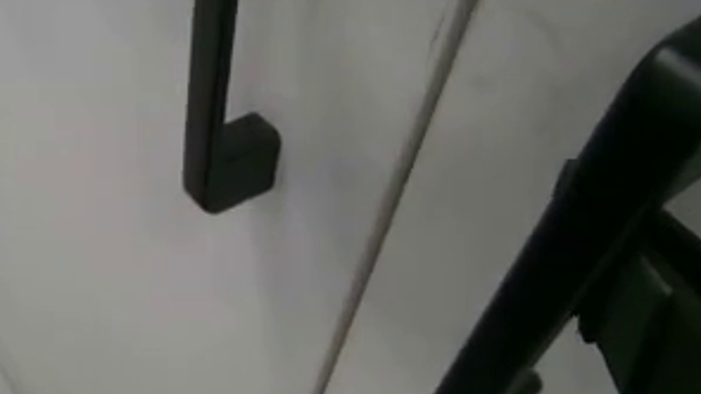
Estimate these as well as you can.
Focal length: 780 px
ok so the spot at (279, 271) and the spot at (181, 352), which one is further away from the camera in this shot spot at (181, 352)
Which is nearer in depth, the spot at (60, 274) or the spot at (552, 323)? spot at (552, 323)
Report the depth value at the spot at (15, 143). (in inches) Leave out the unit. 12.7
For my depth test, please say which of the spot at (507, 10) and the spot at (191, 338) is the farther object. spot at (191, 338)
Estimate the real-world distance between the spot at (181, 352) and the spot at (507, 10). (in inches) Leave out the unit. 7.3
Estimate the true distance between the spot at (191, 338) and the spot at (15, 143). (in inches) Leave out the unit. 5.3
